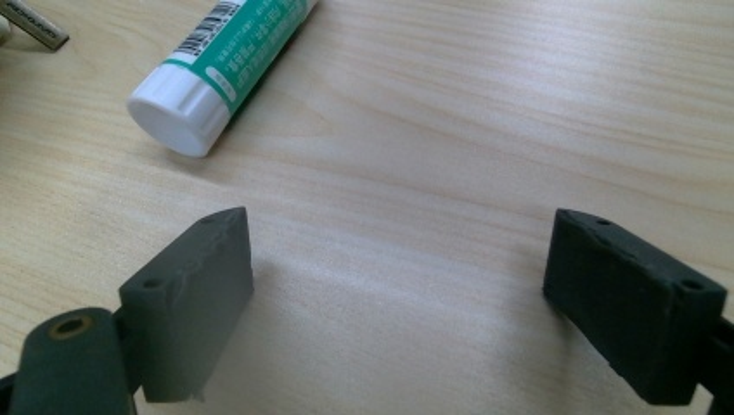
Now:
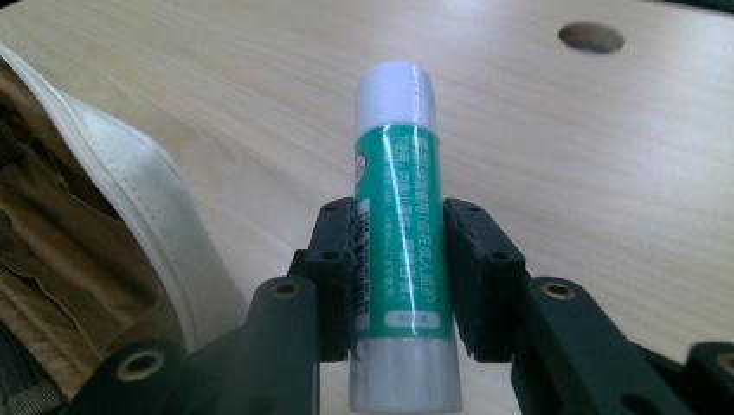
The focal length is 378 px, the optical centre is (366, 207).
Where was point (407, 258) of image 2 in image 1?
moved
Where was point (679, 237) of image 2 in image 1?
out of view
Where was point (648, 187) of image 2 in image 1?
out of view
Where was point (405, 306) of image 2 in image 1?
moved
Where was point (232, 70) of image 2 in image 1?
out of view
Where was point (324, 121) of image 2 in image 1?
out of view
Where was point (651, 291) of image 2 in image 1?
[458, 30]
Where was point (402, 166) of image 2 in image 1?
out of view
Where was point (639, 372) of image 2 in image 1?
on the gripper
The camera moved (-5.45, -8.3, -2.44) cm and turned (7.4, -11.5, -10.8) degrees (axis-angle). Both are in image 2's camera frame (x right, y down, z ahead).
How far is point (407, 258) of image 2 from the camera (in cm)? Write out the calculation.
Same point in image 1: it moved, so can't triangulate
Estimated depth ~ 9.2 cm
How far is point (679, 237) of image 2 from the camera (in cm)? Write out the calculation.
Same point in image 1: out of view, so can't triangulate
Estimated depth ~ 19.3 cm
